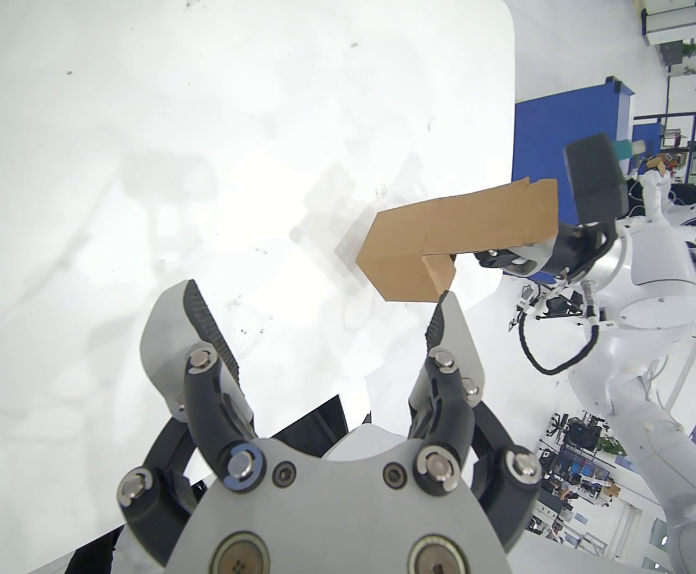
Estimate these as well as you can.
Find which of the carton at <435, 239> and point <552, 420> lies farther from the camera.
point <552, 420>
Which is nearer to the camera, would you say: point <349, 321> or point <499, 374>?
point <349, 321>
Tell me the distance between the camera and point <408, 331>. Roughly is fine.
470 mm
What is the depth value of point <555, 474>? Roughly is fine.
5108 mm
What depth does the camera see point <93, 188> at? Roughly is fine.
191 mm
